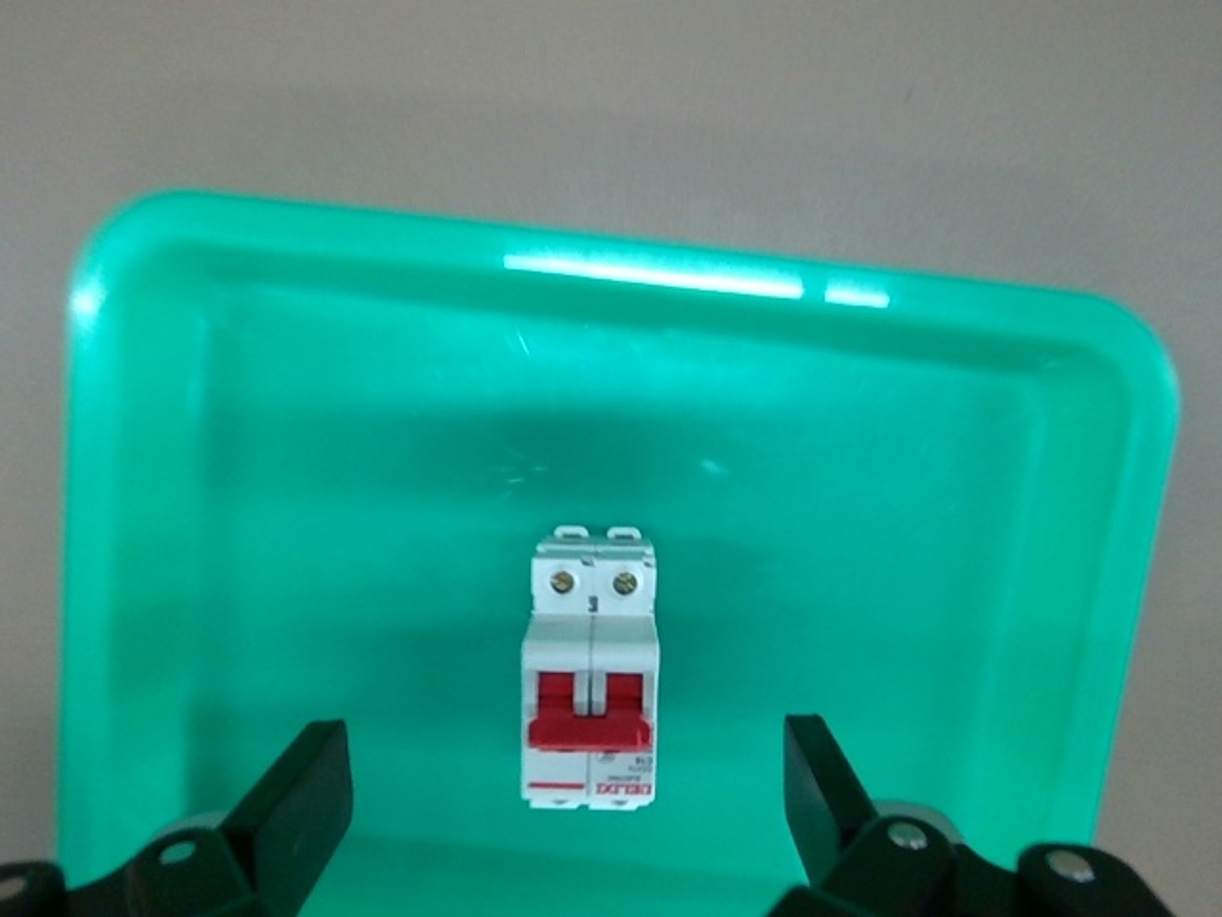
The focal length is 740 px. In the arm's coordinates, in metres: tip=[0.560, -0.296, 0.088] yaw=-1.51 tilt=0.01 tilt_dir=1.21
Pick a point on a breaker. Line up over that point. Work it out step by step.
Breaker: pixel (592, 669)
Going straight down, the gripper lands at: (574, 674)
Gap right in the picture ≈ 0.005 m
Gap up in the picture ≈ 0.002 m
Picture right, in the arm's axes = (cos(yaw), sin(yaw)) = (cos(-1.51), sin(-1.51)) = (0.061, -0.998)
Picture up, in the arm's axes = (-sin(yaw), cos(yaw)) = (0.998, 0.061)
Move = gap right × picture right + gap up × picture up = 0.005 × (0.061, -0.998) + 0.002 × (0.998, 0.061) = (0.002, -0.005) m
New position = tip + move = (0.560, -0.296) + (0.002, -0.005) = (0.562, -0.301) m
Distance to move = √(0.002² + (-0.005)²) = 0.005 m
Lined up to begin with (within 0.02 m)? 0.005 < 0.02, so yes
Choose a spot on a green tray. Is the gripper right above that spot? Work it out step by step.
Green tray: pixel (193, 478)
Going straight down, the gripper lands at: (574, 674)
Gap right in the picture ≈ -0.132 m
Gap up in the picture ≈ 0.046 m
Picture right, in the arm's axes = (cos(yaw), sin(yaw)) = (cos(-1.51), sin(-1.51)) = (0.061, -0.998)
Picture up, in the arm's axes = (-sin(yaw), cos(yaw)) = (0.998, 0.061)
Move = gap right × picture right + gap up × picture up = -0.132 × (0.061, -0.998) + 0.046 × (0.998, 0.061) = (0.038, 0.135) m
New position = tip + move = (0.560, -0.296) + (0.038, 0.135) = (0.598, -0.161) m
Distance to move = √(0.038² + 0.135²) = 0.140 m
Lined up (within 0.02 m)? 0.140 ≥ 0.02, so no
